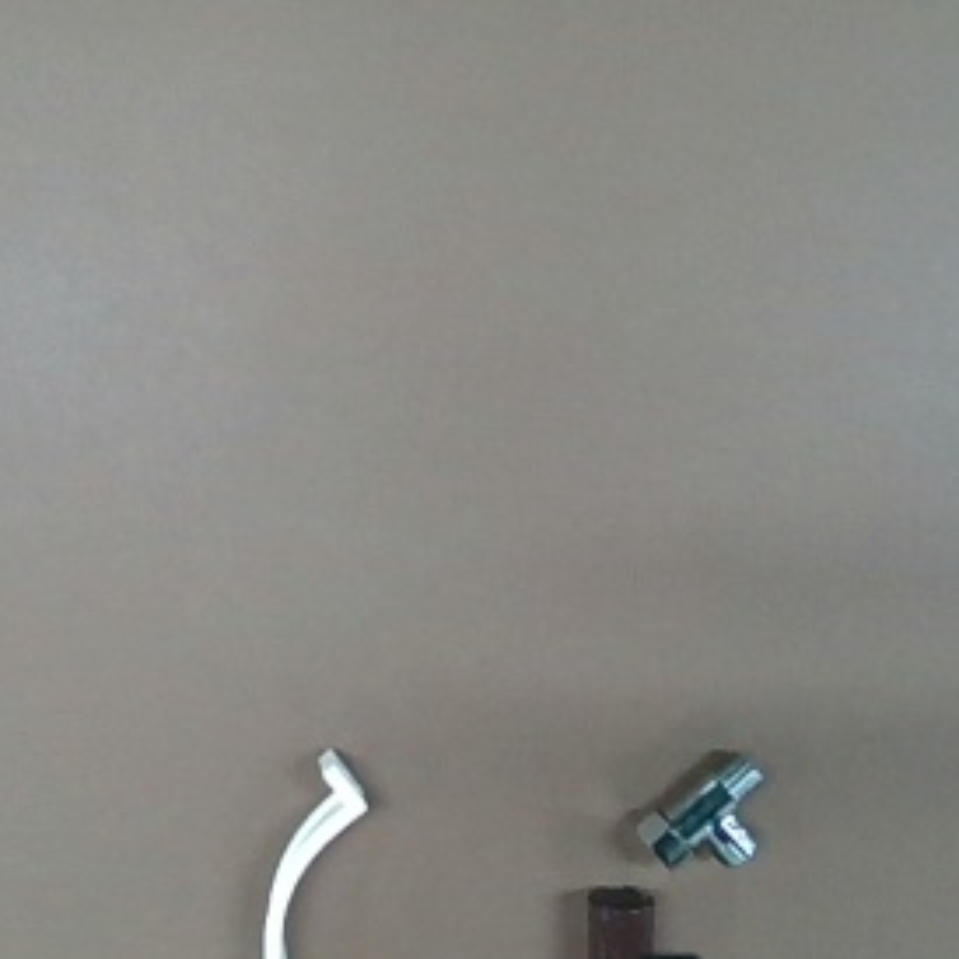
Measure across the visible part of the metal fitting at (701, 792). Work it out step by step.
Real size ≈ 3.9 cm
Endpoints: (701, 761), (701, 848)
Apparent size = 848 − 761 = 87 px
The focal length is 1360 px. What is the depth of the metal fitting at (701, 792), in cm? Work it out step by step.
Depth = focal length × real size ÷ apparent size = 1360 × 3.9 ÷ 87 = 61.0 cm
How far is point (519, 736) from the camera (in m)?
0.61
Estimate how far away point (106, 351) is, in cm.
60.6
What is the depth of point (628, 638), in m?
0.61
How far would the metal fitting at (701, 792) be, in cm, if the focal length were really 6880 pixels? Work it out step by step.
Depth = focal length × real size ÷ apparent size = 6880 × 3.9 ÷ 87 = 308.4 cm
